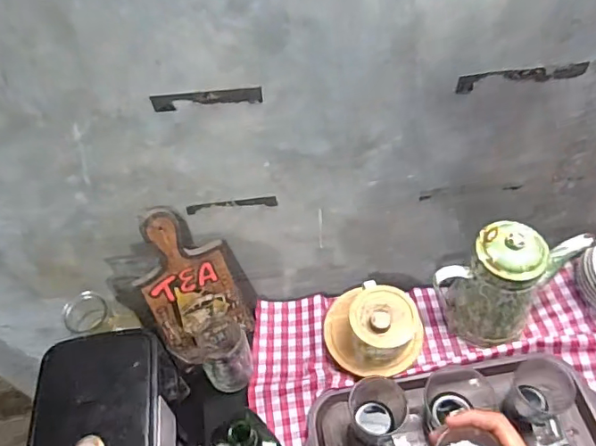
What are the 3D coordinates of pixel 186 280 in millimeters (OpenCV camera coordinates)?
(-167, 86, 755)

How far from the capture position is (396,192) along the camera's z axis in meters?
0.723

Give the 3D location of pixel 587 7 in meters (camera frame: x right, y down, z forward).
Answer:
(0.296, -0.220, 0.519)

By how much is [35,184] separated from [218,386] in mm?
403

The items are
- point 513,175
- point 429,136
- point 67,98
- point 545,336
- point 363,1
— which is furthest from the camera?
point 545,336

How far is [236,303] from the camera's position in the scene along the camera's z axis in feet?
2.690

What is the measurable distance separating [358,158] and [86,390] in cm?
42.4

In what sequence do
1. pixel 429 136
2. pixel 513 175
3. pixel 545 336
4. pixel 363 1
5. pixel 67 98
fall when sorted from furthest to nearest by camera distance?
pixel 545 336, pixel 513 175, pixel 429 136, pixel 67 98, pixel 363 1

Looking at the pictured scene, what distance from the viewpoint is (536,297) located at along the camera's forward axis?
0.873 meters

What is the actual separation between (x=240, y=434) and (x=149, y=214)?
0.306 meters

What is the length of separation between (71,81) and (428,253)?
23.04 inches

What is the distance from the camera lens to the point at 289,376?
2.669 ft

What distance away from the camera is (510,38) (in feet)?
1.772

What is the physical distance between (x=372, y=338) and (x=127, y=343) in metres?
0.343

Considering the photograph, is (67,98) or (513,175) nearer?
(67,98)

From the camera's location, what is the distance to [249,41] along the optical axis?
0.509 metres

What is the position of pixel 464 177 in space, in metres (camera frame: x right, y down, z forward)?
(0.234, -0.063, 0.713)

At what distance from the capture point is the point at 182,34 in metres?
0.500

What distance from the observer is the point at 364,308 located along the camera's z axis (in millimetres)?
765

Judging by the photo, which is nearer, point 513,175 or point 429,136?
point 429,136

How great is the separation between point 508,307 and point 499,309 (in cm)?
1.3

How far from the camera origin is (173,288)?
2.482 ft

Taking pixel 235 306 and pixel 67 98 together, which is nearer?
pixel 67 98
